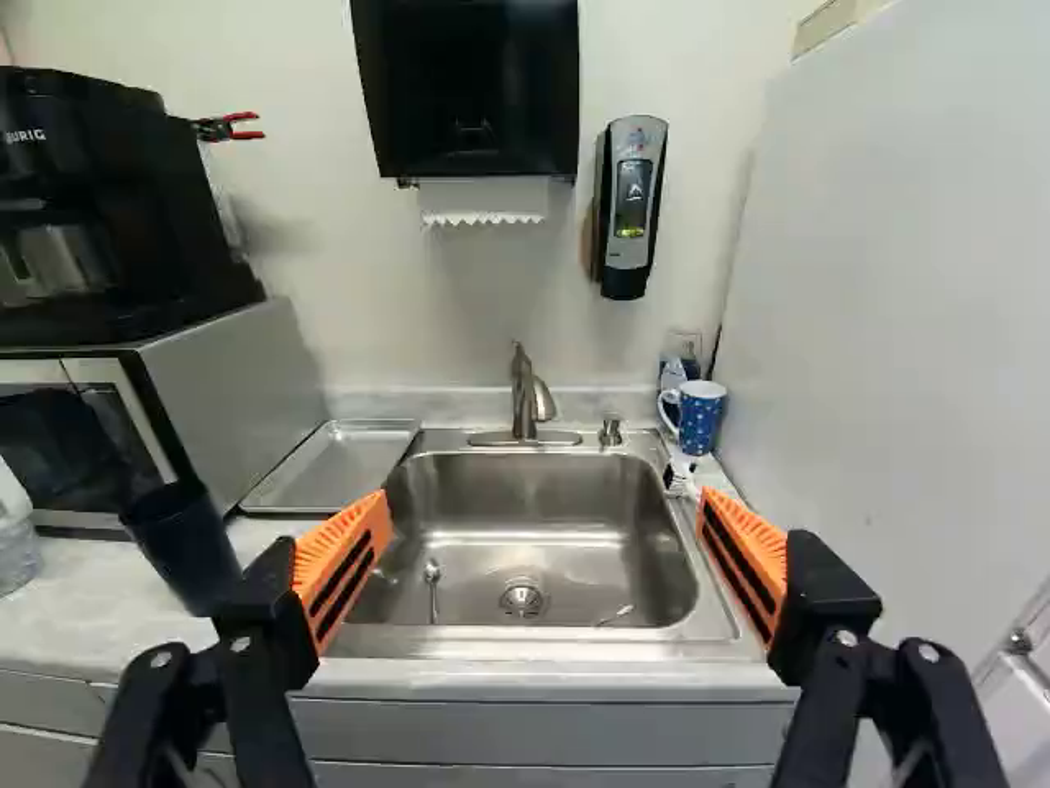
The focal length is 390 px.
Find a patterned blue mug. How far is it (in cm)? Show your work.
Location: (701, 398)
Edges: (661, 418), (719, 418)
Size in pixels = 719 - 661 = 58 px
Physical size: about 12.3 cm
Distance from the camera = focal length * physical size / size in pixels = 390 * 12.3 / 58 = 82.7 cm
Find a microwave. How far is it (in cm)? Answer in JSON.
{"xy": [209, 403], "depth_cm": 61.3}
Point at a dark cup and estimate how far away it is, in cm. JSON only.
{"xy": [176, 526], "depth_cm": 44.9}
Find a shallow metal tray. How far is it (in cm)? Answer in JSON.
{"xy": [348, 458], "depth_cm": 84.8}
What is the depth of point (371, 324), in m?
0.896
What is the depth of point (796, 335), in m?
0.566
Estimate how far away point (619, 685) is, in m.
0.441
